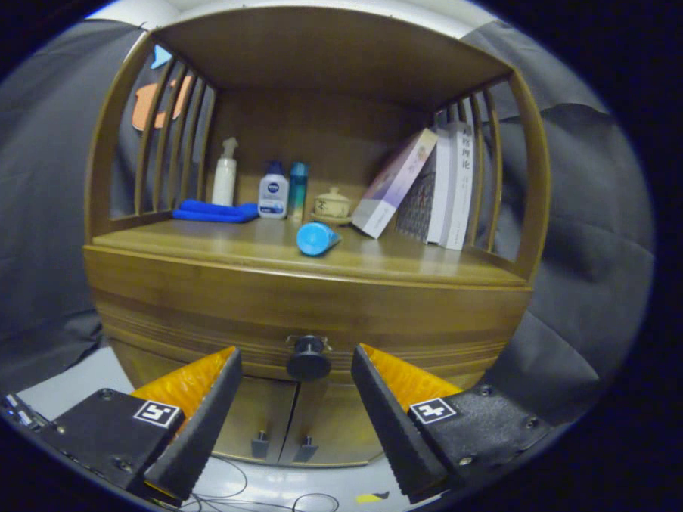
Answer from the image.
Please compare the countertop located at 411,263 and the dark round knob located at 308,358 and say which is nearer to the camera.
Of the countertop located at 411,263 and the dark round knob located at 308,358, the one in front from the camera's view is the dark round knob.

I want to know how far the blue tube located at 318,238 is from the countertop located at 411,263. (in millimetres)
The straight-line distance between the blue tube located at 318,238 and the countertop located at 411,263 is 111 millimeters.

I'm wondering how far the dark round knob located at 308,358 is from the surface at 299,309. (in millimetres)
The actual distance between the surface at 299,309 and the dark round knob located at 308,358 is close to 50 millimeters.

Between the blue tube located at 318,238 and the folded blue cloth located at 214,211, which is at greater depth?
Of the pair the blue tube located at 318,238 and the folded blue cloth located at 214,211, the one farther out is the folded blue cloth.

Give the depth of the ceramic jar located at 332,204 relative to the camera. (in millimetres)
Relative to the camera, the ceramic jar located at 332,204 sits at a depth of 465 millimeters.

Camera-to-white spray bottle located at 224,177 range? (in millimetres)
Along the camera's viewing axis, the white spray bottle located at 224,177 is 447 millimeters out.

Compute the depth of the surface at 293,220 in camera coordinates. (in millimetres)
The distance from the camera to the surface at 293,220 is 502 millimeters.

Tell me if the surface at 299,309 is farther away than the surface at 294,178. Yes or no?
No

